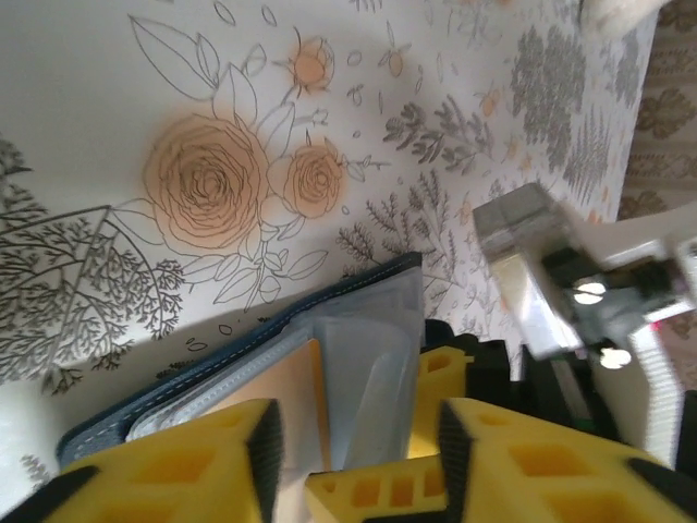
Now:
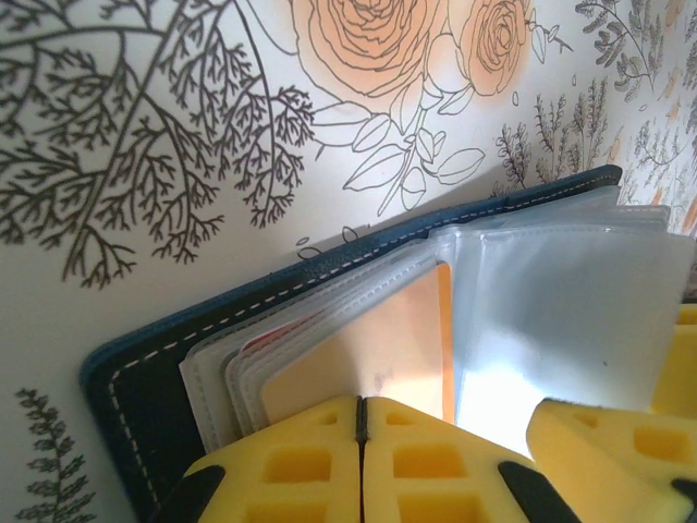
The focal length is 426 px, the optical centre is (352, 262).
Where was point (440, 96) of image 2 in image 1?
[276, 230]
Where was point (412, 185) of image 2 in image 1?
[268, 287]
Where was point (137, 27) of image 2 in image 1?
[69, 262]
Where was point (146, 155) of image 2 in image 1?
[81, 320]
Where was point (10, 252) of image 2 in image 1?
[12, 385]
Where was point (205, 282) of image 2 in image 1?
[127, 378]
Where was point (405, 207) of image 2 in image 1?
[266, 302]
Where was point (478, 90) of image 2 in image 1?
[309, 216]
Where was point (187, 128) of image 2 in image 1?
[103, 300]
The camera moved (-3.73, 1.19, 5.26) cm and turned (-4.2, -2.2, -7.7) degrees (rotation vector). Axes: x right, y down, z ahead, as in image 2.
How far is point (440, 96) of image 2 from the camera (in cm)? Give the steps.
In image 1: (276, 230)
Lens distortion: small
With the camera's turn undone = (276, 230) rotated by (4.2, 2.2, 7.7) degrees = (299, 190)
Shift in x = 299 - 440 = -141 px
Pixels from centre = 299 - 352 = -53 px
Depth = (focal length * move right - pixels from centre * move ahead) / shift = (426 * (-3.73) - (-53) * 5.26) / (-141) = (-1588.98 - (-278.78)) / (-141) = -1310.2 / (-141) = 9.3 cm
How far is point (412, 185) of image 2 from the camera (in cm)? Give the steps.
In image 1: (268, 287)
Lens distortion: small
With the camera's turn undone = (268, 287) rotated by (4.2, 2.2, 7.7) degrees = (284, 245)
Shift in x = 284 - 412 = -128 px
Pixels from centre = 284 - 352 = -68 px
Depth = (focal length * move right - pixels from centre * move ahead) / shift = (426 * (-3.73) - (-68) * 5.26) / (-128) = (-1588.98 - (-357.68)) / (-128) = -1231.3 / (-128) = 9.6 cm
